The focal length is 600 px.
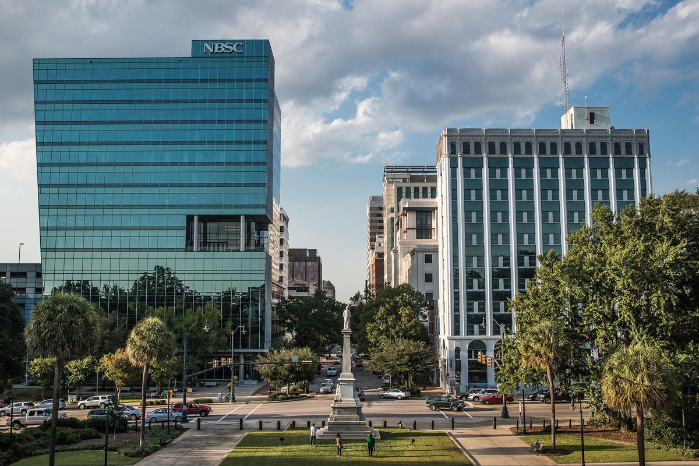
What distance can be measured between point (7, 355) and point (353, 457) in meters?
39.2

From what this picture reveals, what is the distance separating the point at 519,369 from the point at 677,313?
41.9ft

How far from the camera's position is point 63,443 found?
141ft

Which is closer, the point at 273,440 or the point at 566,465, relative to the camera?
the point at 566,465

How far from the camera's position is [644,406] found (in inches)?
1148

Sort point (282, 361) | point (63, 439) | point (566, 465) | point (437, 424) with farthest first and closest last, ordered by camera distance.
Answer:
point (282, 361) > point (437, 424) > point (63, 439) > point (566, 465)

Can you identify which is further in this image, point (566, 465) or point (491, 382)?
point (491, 382)

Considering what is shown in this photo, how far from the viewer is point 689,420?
38.6 m

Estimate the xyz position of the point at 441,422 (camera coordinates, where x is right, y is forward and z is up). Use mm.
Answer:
(8085, 52688, -16709)

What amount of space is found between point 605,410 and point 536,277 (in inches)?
515

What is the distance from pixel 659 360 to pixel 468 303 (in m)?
49.0

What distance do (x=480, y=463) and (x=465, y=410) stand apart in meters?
25.5

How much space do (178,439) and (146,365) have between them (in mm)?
7139

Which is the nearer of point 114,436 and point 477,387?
point 114,436

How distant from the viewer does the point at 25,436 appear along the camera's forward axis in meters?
42.2

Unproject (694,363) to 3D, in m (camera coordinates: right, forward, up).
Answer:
(21.65, 37.56, -8.18)

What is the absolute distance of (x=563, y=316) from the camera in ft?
155

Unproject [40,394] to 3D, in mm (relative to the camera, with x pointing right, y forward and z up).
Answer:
(-41188, 79688, -21467)

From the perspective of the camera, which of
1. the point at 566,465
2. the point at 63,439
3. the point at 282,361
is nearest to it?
the point at 566,465

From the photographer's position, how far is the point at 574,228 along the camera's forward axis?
79.6 m

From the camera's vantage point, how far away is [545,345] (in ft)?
135

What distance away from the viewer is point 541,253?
79125 mm

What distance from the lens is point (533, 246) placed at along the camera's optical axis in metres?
79.9
